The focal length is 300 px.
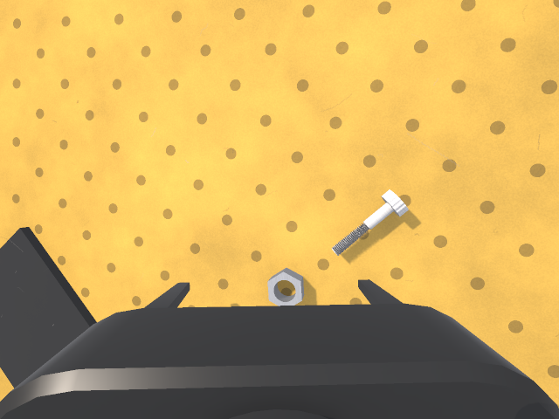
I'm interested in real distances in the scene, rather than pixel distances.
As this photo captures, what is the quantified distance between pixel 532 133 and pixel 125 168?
233mm

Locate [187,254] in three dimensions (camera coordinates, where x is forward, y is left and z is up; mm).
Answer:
(194, 59, -29)

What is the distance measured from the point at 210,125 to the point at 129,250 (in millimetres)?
100

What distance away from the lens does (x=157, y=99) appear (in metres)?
0.19

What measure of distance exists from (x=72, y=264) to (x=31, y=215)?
0.158 feet

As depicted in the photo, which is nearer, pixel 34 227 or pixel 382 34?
pixel 382 34

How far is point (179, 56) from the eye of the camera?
18.7 centimetres

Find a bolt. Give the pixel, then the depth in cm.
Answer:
(373, 220), 15.9 cm

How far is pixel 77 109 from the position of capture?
20.4 centimetres

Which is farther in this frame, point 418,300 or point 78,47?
point 78,47

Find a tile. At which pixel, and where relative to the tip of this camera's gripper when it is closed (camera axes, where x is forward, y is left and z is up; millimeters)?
(35, 307), offset (45, 170, -28)

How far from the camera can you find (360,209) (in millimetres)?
170

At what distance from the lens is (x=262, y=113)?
178 millimetres

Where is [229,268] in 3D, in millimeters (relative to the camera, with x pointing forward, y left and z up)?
(189, 31, -37)

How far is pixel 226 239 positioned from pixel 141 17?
5.92 inches

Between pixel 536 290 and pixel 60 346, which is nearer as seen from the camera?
pixel 536 290

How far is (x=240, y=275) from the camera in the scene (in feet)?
0.61

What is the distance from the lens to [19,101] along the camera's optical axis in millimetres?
213

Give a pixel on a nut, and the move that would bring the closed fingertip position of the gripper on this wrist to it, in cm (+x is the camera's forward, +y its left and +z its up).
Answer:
(282, 298), offset (0.9, -0.5, -1.0)

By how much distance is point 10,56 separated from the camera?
0.21 m
